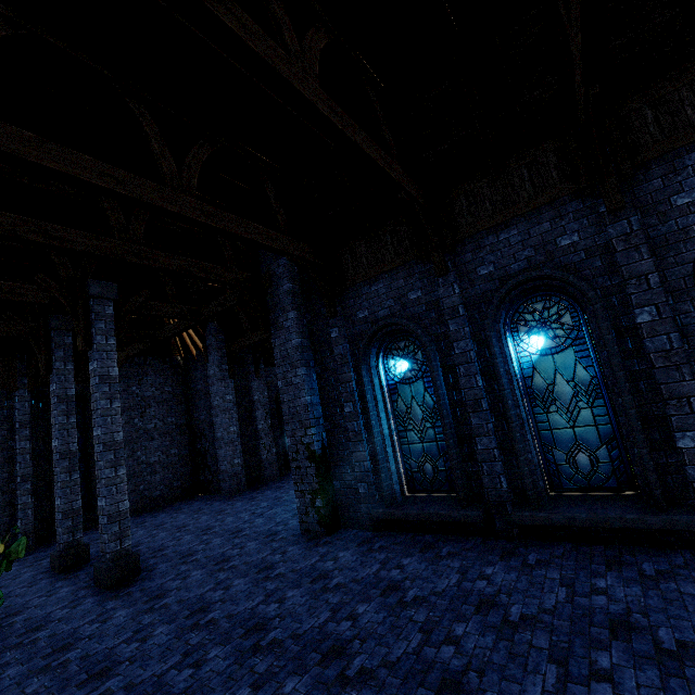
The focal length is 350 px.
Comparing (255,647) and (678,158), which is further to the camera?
(678,158)

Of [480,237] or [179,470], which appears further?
[179,470]

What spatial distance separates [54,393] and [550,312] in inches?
518

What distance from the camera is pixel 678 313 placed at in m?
5.30

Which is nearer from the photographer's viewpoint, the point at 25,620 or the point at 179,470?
the point at 25,620

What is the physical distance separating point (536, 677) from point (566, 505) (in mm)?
3169

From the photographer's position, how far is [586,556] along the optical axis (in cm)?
548

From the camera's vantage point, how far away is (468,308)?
7121 mm

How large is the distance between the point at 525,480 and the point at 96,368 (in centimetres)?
983

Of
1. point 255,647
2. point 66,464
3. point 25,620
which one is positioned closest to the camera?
point 255,647

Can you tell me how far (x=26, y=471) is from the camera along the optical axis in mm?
12742

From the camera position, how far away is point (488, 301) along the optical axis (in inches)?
272

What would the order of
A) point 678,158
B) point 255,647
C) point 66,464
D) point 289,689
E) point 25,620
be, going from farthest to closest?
1. point 66,464
2. point 25,620
3. point 678,158
4. point 255,647
5. point 289,689

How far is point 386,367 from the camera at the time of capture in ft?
28.3

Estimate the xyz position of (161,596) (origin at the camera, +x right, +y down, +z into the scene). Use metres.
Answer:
(-3.66, 4.90, 6.84)

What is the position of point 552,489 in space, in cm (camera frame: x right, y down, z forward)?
(384, 266, 652)

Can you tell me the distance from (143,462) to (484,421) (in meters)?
15.6

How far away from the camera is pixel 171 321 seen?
17.4m

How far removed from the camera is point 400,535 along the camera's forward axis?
7.64 m

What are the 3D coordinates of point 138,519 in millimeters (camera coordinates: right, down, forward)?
(-8582, 7066, 14266)

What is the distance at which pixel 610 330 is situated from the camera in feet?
18.3

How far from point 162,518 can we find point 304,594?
1045cm

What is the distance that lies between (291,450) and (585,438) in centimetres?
654
